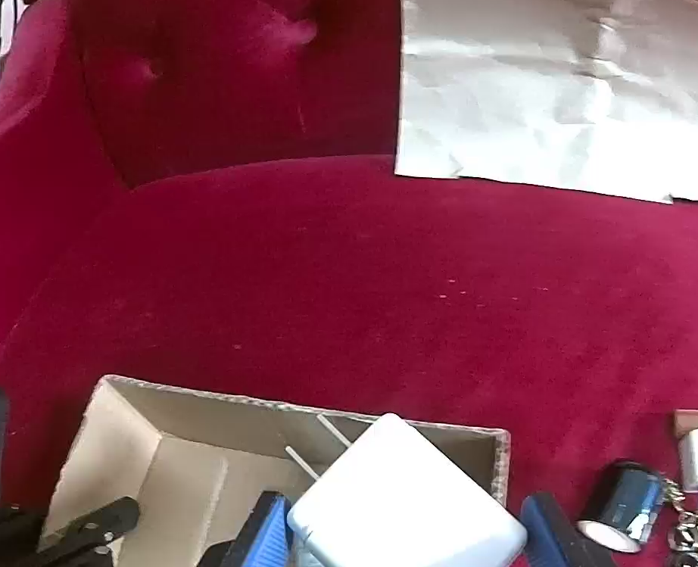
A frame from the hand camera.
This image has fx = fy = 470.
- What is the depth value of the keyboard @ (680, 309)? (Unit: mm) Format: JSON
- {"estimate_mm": null}
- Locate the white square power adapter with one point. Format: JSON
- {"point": [409, 527]}
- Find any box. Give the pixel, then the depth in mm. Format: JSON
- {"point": [175, 451], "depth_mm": 266}
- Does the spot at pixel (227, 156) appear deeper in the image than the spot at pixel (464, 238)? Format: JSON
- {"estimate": true}
